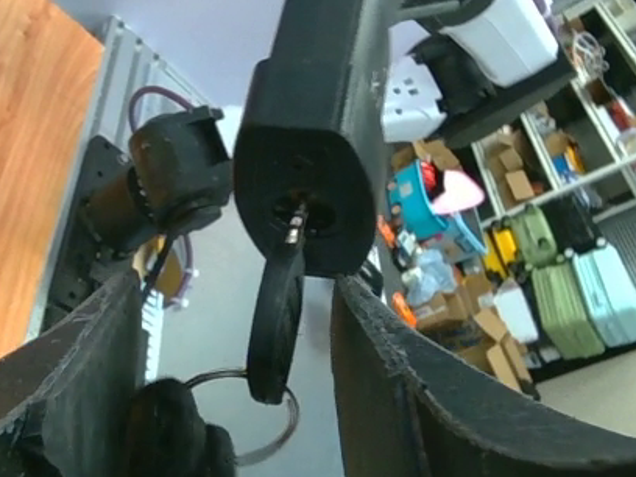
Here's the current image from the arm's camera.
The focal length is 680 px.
The spot at (25,94) is at a depth of 578 millimeters.
The spot at (441,261) appears at a camera distance of 3806 millimeters.
Looking through the camera, the spot at (307,423) is about 737 millimeters away.
Subtracting the depth of the spot at (113,393) from that of the spot at (532,301) gives 3995 millimeters.
